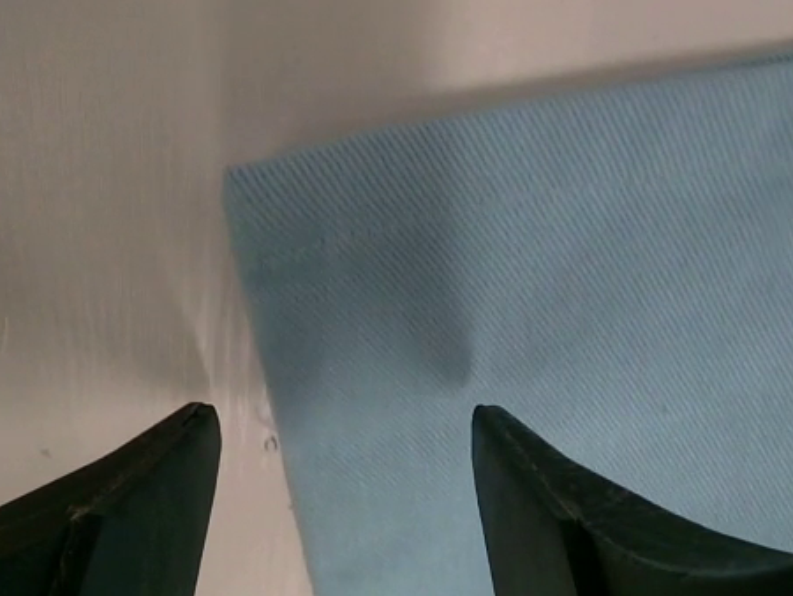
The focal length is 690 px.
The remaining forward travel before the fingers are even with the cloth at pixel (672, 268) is 1.0 inches.
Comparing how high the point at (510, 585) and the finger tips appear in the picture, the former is lower.
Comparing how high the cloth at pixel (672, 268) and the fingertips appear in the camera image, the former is higher.
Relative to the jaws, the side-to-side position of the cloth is 2.8 inches to the right.
